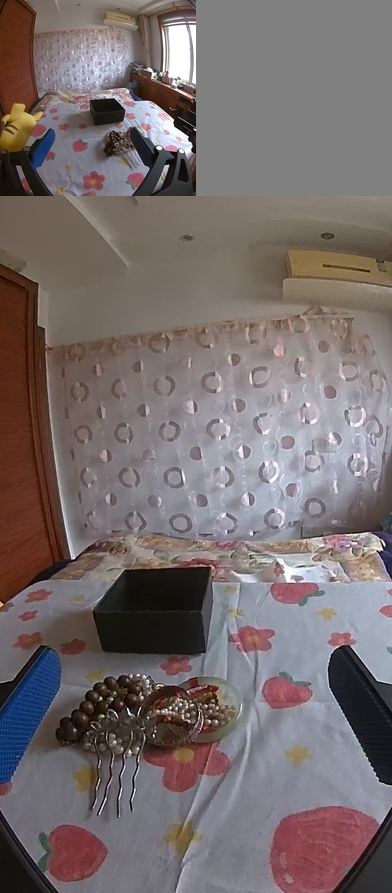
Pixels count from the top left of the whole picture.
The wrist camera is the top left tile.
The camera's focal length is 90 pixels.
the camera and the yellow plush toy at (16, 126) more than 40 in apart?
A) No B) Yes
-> A
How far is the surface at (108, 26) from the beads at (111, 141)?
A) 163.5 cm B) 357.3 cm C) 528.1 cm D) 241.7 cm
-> D
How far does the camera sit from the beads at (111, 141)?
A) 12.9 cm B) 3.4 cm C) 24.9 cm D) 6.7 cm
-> C
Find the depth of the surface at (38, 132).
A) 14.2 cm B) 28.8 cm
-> B
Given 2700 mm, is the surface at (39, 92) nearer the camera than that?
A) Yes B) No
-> A
